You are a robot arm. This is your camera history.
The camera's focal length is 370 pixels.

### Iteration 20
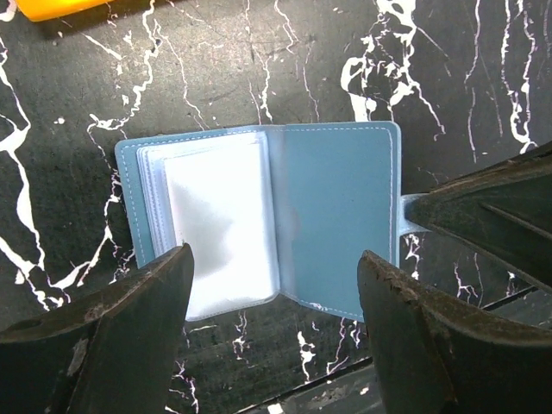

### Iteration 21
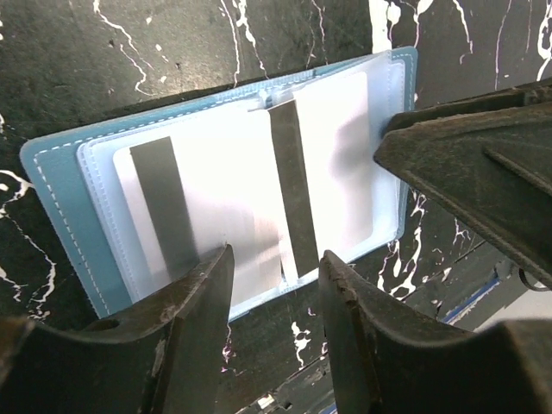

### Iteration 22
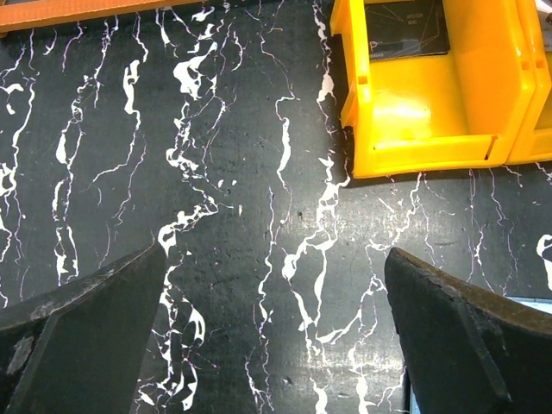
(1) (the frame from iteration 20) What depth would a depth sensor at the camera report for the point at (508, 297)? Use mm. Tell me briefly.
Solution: Around 324 millimeters.

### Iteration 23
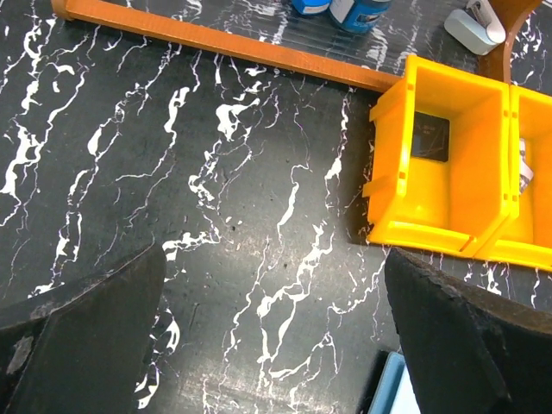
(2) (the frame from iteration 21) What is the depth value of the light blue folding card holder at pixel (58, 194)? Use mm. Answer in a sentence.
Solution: The depth is 113 millimeters.
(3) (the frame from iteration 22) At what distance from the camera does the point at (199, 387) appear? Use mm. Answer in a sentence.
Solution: That's 295 millimeters.
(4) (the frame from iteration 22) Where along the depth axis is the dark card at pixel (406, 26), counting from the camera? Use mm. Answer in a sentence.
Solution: It's 339 millimeters away.
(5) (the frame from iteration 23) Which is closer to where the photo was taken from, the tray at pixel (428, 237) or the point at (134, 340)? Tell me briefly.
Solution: the point at (134, 340)
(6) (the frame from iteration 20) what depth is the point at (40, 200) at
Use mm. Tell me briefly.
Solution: Close to 185 millimeters.
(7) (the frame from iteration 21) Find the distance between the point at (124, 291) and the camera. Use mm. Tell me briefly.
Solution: 137 millimeters or so.
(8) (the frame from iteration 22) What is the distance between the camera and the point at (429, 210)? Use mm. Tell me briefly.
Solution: Looks like 316 millimeters.
